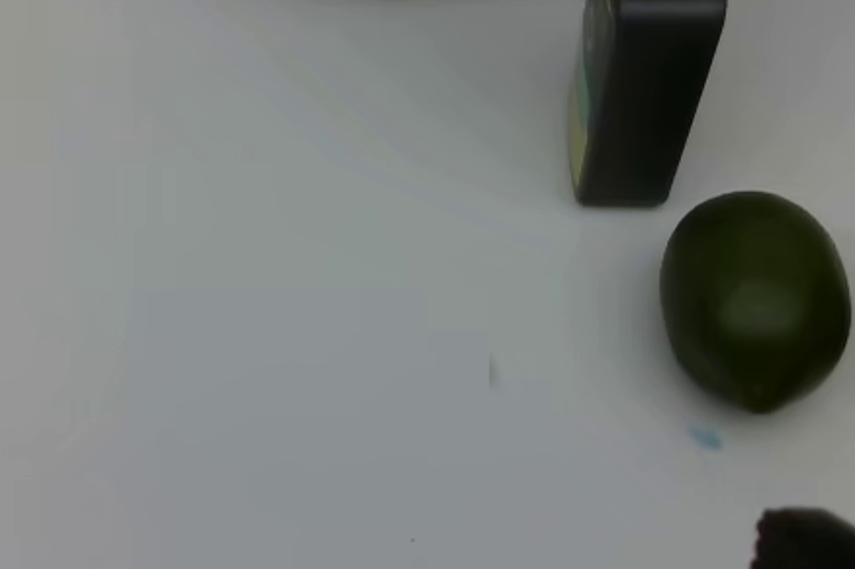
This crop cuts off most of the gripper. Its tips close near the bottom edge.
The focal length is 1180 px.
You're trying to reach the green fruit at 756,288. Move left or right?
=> right
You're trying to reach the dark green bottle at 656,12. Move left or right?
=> right
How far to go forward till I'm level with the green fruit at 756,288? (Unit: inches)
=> 9 inches
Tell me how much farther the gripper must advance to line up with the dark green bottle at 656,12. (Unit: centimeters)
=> 27 centimeters
